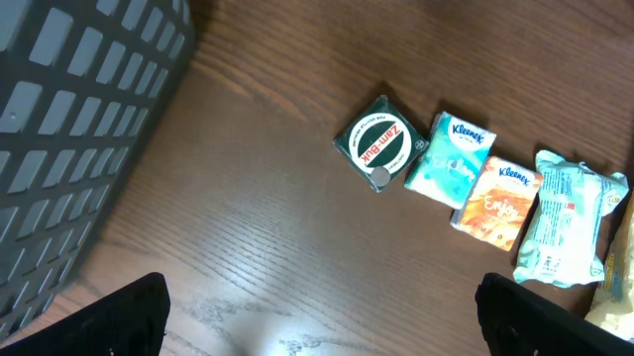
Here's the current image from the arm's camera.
(1) Would you mind estimating how wide the teal tissue pack is? Measure in m. Roughly is fine. Digits only.
Solution: 0.05
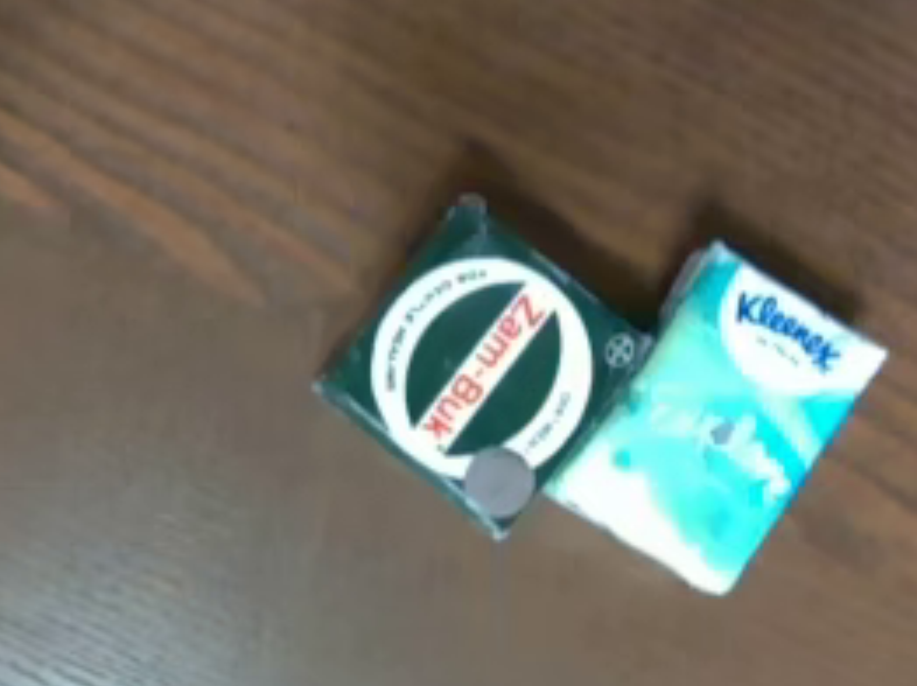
(2) Would you mind estimating how wide the dark green box is? Measure in m. Roughly is fine. Digits only.
Solution: 0.06
